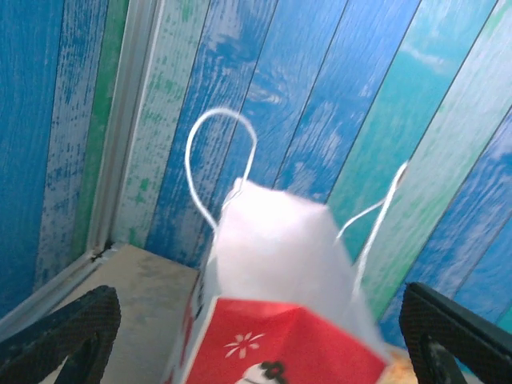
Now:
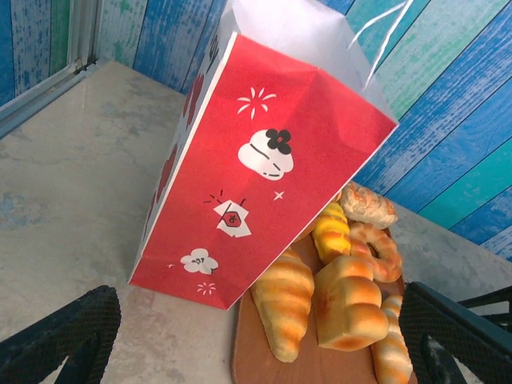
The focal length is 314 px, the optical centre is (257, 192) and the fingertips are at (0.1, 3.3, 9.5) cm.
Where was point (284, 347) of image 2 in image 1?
out of view
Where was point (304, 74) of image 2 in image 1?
[287, 313]
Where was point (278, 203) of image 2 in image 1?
out of view
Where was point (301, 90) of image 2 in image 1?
[286, 326]
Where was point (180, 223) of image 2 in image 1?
out of view
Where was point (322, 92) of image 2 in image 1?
[307, 325]
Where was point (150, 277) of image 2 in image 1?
out of view
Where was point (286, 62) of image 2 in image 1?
[267, 307]
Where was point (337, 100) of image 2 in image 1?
[323, 335]
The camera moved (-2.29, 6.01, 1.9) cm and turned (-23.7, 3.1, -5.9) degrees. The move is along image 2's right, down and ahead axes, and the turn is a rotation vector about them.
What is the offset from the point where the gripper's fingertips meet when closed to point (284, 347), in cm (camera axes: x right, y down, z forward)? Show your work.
Match in image 1: out of view, so can't triangulate
Depth by eye ≈ 31.8 cm
Right of the camera ≈ 2.8 cm
Down from the camera ≈ 15.9 cm
Offset = (right, down, depth) − fingertips = (2.8, 15.9, 31.8) − (0.1, 3.3, 9.5) = (2.7, 12.6, 22.3) cm
Between the fingers? no
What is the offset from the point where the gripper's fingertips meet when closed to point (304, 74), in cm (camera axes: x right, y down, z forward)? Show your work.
Match in image 1: (287, 313)
Lens distortion: small
With the camera's turn undone = (287, 313) rotated by (23.7, -3.1, 5.9) degrees = (263, 179)
Parallax in y = 179 − 74 = 105 px
Pixels from centre = 179 − 192 = -13 px
Depth = (focal length × move down − pixels from centre × move ahead) ÷ parallax = (314 × 6.01 − (-13) × 1.9) ÷ 105 = (1887.14 − (-24.7)) ÷ 105 = 1911.84 ÷ 105 = 18.2 cm
Right of the camera = (x − centre x) × depth ÷ focal length = (304 − 257) × 18.2 ÷ 314 = 2.7 cm
Down from the camera = (y − centre y) × depth ÷ focal length = (74 − 192) × 18.2 ÷ 314 = -6.8 cm
Offset = (right, down, depth) − fingertips = (2.7, -6.8, 18.2) − (0.1, 3.3, 9.5) = (2.6, -10.1, 8.7) cm
Between the fingers? no
